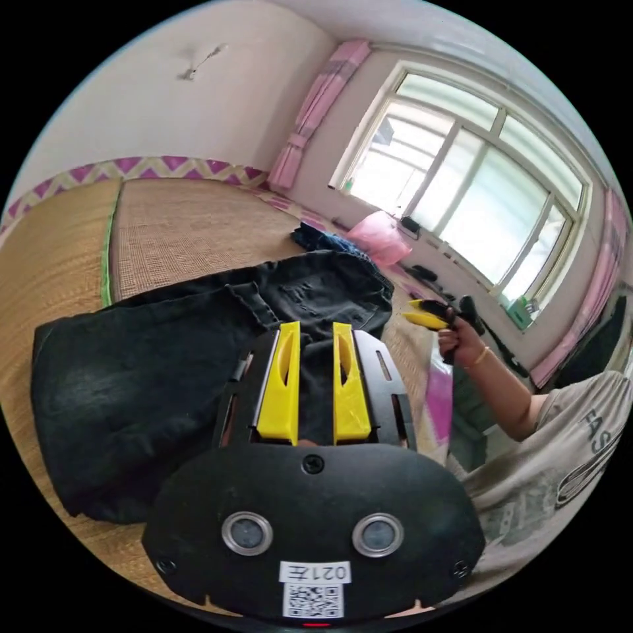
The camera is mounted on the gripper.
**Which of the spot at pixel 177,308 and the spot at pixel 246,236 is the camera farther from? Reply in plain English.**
Looking at the spot at pixel 177,308 and the spot at pixel 246,236, the one further back is the spot at pixel 246,236.

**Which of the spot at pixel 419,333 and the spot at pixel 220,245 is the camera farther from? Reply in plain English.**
Looking at the spot at pixel 419,333 and the spot at pixel 220,245, the one further back is the spot at pixel 419,333.

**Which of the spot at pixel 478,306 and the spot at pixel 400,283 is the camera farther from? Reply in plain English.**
Looking at the spot at pixel 478,306 and the spot at pixel 400,283, the one further back is the spot at pixel 478,306.

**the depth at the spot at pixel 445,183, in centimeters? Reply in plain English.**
The distance from the camera to the spot at pixel 445,183 comes out to 103.4 cm.

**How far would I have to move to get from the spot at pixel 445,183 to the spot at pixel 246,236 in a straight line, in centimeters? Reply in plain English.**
The Euclidean distance from the spot at pixel 445,183 to the spot at pixel 246,236 measures 158.5 cm.

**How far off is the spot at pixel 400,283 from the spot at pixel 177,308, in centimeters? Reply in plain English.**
distance from the spot at pixel 177,308 to the spot at pixel 400,283 is roughly 95.2 cm

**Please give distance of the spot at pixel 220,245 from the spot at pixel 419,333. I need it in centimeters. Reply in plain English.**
Going straight from the spot at pixel 220,245 to the spot at pixel 419,333 covers 65.4 cm.

